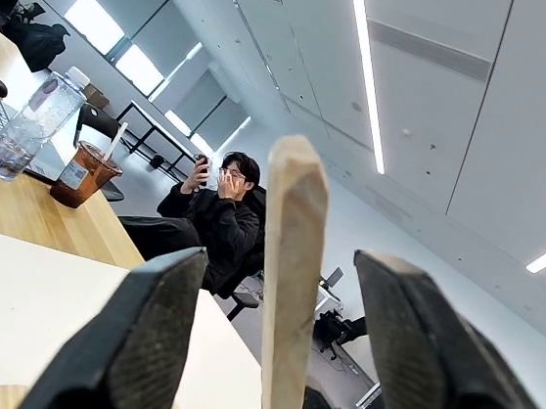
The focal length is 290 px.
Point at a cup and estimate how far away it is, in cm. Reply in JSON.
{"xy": [89, 171], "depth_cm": 59.4}
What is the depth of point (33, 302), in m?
0.349
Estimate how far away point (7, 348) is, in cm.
28.4
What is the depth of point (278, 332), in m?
0.094
